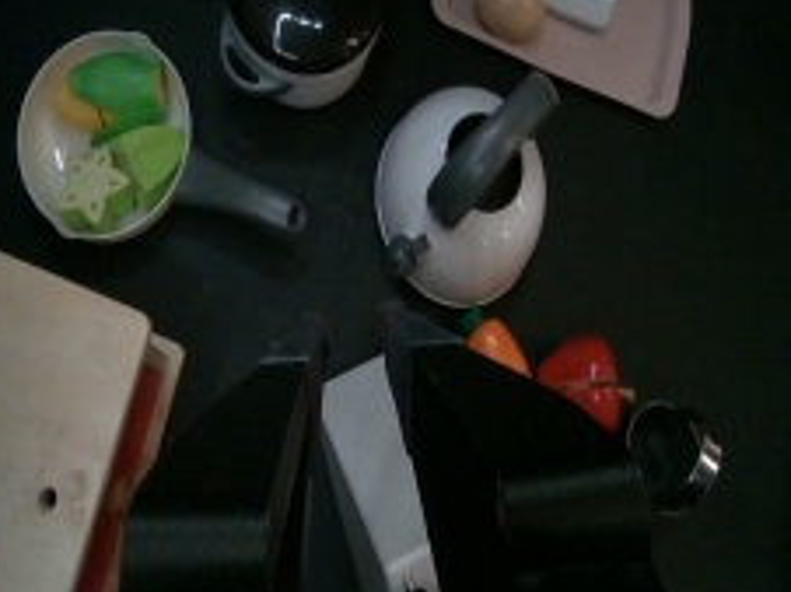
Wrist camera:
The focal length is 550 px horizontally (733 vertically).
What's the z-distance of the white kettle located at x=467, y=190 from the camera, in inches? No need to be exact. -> Estimated at 12 inches.
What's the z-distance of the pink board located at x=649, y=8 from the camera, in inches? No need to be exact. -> Estimated at 18 inches.
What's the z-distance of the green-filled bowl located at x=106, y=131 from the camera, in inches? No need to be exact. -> Estimated at 15 inches.
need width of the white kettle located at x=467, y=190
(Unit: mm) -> Looks like 112 millimetres.
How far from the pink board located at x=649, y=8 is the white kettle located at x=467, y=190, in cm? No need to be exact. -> Around 28 centimetres.
